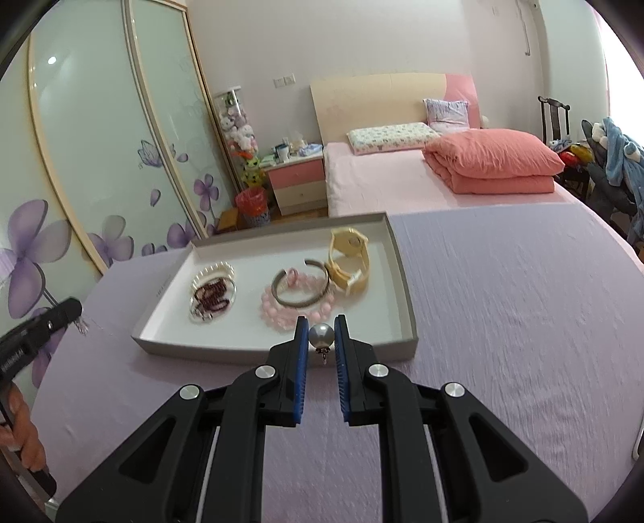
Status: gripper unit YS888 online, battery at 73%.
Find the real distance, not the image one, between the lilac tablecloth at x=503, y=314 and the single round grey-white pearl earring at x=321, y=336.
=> about 8.2 inches
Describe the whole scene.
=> A gripper with two black jaws holds a round, shiny grey bead-like piece in front of a shallow tray of jewellery on a cloth-covered surface. Behind it is a bedroom with a bed in pink bedding, a small nightstand and sliding doors with a floral pattern. A hand holding a black device shows at the left edge.
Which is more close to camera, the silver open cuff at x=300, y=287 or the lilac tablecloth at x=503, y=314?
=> the lilac tablecloth
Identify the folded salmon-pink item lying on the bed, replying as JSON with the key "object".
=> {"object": "folded quilt"}
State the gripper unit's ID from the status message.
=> The gripper unit's ID is YS888.
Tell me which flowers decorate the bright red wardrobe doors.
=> The wardrobe doors are pale green rather than bright red, and the flowers on them are purple.
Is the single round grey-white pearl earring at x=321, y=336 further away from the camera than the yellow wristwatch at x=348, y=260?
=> no
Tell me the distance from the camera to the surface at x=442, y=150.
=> about 41.0 inches
